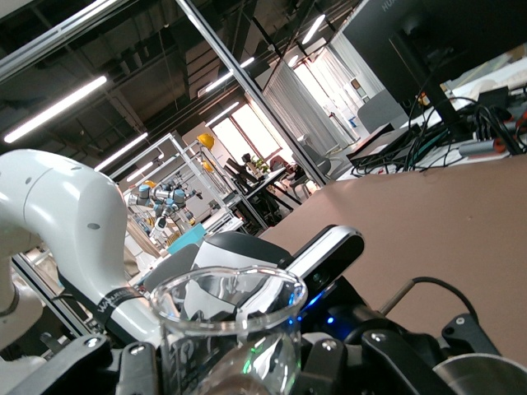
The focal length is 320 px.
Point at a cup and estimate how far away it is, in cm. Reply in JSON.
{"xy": [231, 325], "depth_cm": 9.9}
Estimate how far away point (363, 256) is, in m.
0.64
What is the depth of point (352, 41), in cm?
107.5
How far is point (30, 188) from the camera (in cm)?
40.9
